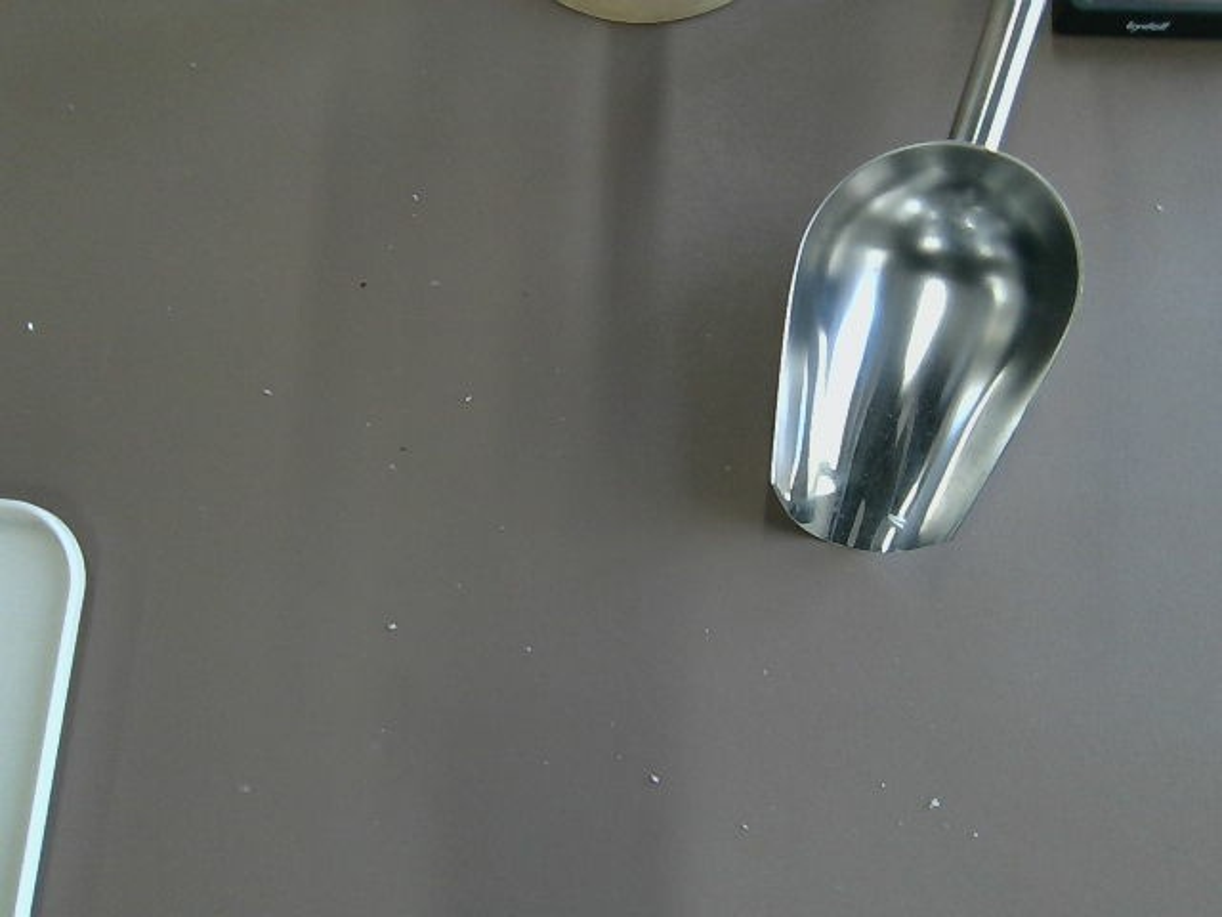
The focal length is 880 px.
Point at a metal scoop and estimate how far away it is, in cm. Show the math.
Position in the image: (925, 342)
Edges: (804, 231), (1072, 312)
Size in pixels = √((1072 − 804)² + (312 − 231)²) = 280 px
Physical size ≈ 9.6 cm
Depth = focal length × physical size ÷ size in pixels = 880 × 9.6 ÷ 280 = 30.2 cm
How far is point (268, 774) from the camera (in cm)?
34.7
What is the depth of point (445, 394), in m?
0.362
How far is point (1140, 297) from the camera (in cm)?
34.1
